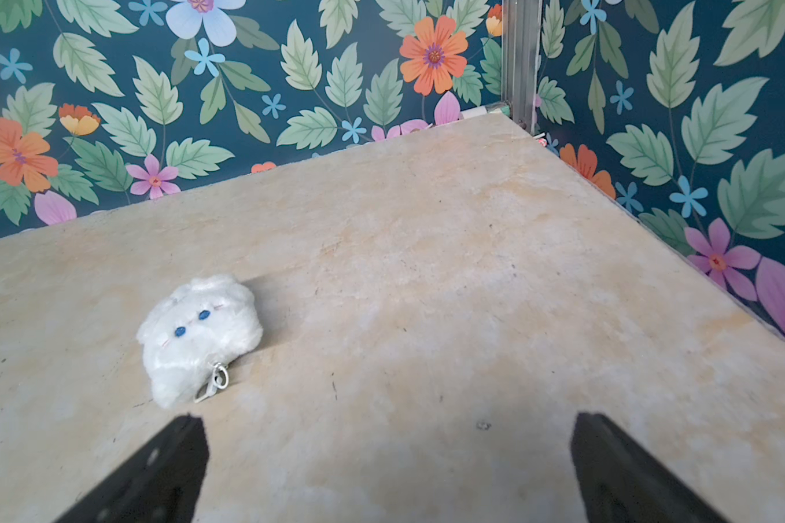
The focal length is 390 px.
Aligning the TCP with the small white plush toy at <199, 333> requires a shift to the left.
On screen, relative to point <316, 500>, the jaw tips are higher.
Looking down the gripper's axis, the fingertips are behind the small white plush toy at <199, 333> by 0.12 m.
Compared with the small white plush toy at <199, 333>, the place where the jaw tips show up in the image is lower.
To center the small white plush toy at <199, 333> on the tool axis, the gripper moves 0.11 m left and 0.08 m down.
